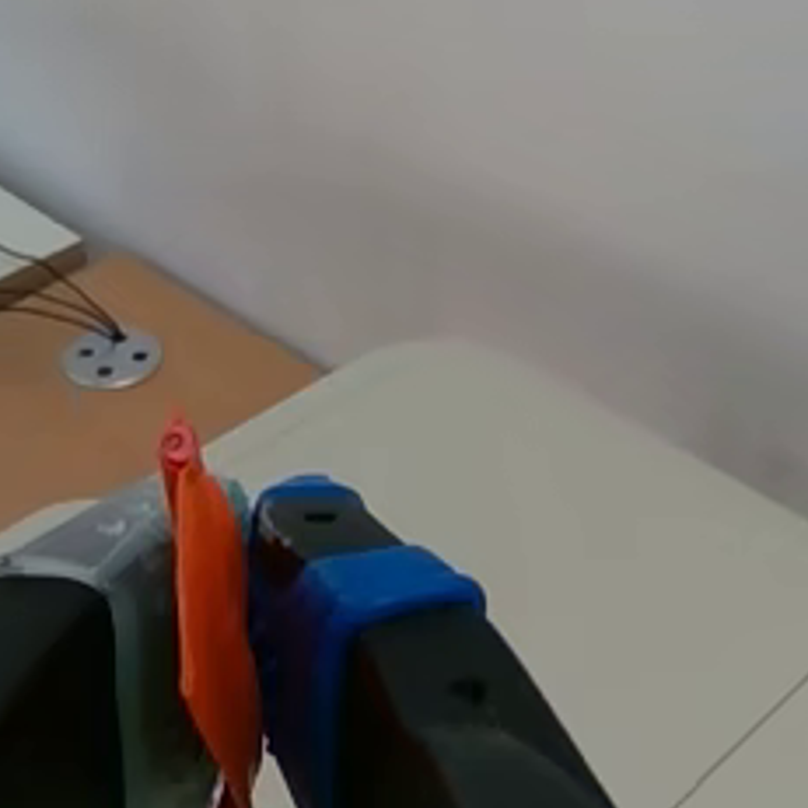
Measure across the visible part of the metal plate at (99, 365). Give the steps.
Actual span: about 7.4 cm
Opposite edges: (64, 366), (161, 358)
Apparent span = sqrt((161 - 64)^2 + (366 - 358)^2) = 97 px
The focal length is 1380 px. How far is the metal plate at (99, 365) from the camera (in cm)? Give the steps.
Distance = focal length * actual span / apparent span = 1380 * 7.4 / 97 = 105.3 cm
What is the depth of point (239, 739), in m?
0.11
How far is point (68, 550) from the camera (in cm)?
10.9
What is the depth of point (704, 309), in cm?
75.3
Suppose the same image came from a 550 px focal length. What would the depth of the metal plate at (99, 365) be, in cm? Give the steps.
Distance = focal length * actual span / apparent span = 550 * 7.4 / 97 = 42.0 cm
